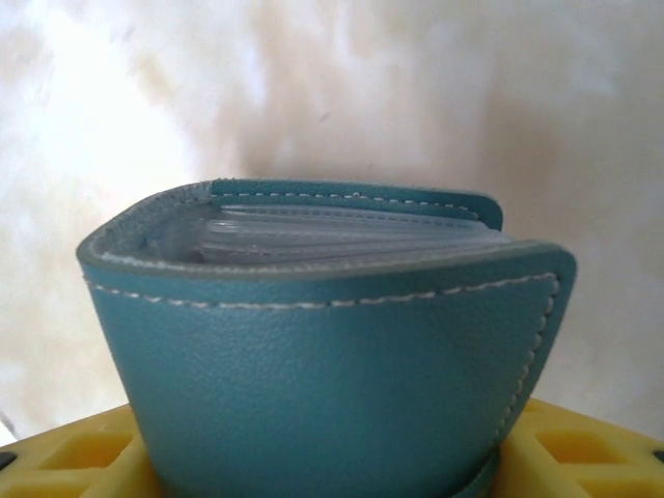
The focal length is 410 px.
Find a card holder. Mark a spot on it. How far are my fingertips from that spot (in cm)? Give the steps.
Where the fingertips would meet: at (334, 407), depth ≈ 9.3 cm
Card holder: at (316, 337), depth ≈ 4.6 cm
Ahead = object depth − fingertip depth = 4.6 − 9.3 = -4.7 cm
Right of the fingertips ≈ -0.2 cm
Down from the fingertips ≈ -2.6 cm
Distance = √(ahead² + right² + down²) = √((-4.7)² + (-0.2)² + (-2.6)²) = 5.4 cm
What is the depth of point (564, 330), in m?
0.122
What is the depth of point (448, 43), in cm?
9.7
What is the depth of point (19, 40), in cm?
9.2
